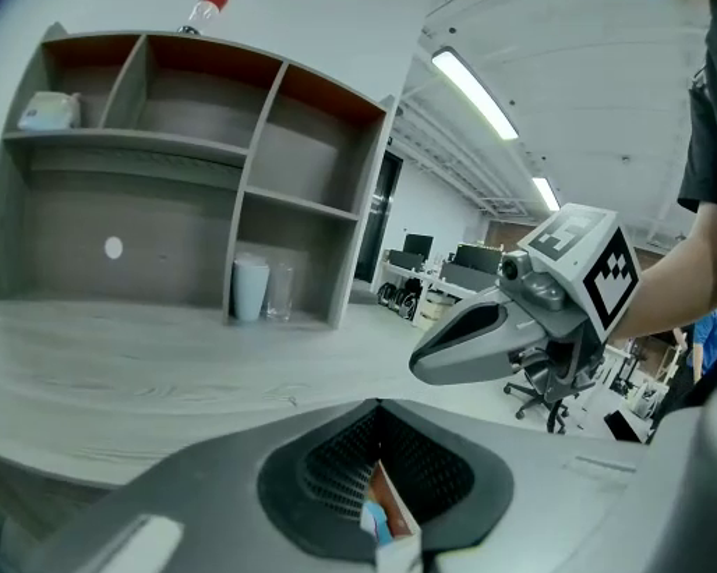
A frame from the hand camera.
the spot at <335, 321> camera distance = 53.8 cm.
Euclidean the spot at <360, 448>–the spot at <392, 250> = 357.0 cm.
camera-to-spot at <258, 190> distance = 37.2 cm.
